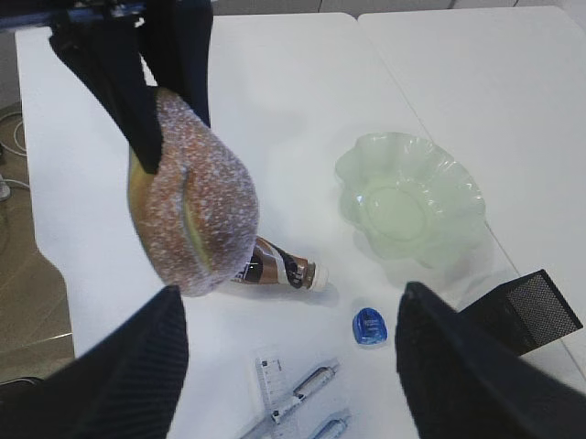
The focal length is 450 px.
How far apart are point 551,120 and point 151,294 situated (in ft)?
2.573

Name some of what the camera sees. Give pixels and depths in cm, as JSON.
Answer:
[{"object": "plate", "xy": [411, 196], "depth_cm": 68.3}]

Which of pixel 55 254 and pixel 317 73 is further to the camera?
pixel 317 73

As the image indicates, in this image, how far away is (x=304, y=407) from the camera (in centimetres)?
48.5

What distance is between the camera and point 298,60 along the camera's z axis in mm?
815

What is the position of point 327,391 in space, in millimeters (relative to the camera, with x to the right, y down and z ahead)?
(36, 210, 499)

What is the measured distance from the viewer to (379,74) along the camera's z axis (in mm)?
840

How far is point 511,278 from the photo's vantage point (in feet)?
2.091

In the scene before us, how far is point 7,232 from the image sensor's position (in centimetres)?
138.3

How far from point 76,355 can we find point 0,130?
144.1 cm

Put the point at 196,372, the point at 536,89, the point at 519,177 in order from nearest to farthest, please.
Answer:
the point at 196,372, the point at 519,177, the point at 536,89

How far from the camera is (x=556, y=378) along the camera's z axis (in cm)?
56.6

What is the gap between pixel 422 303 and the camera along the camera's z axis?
0.345 feet

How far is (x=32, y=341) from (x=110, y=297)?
90.7 cm

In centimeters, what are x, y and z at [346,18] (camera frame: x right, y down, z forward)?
(10.5, -37.5, 92.2)

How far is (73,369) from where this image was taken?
0.250 ft

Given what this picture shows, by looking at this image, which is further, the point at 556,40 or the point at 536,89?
the point at 556,40

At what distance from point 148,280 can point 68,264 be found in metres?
0.092
